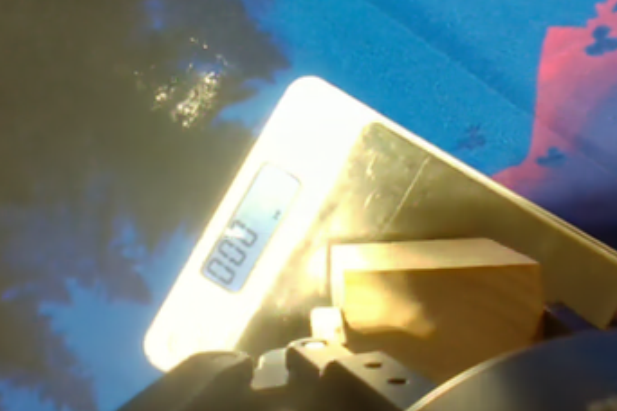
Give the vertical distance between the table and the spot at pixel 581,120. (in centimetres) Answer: 0.0 cm.
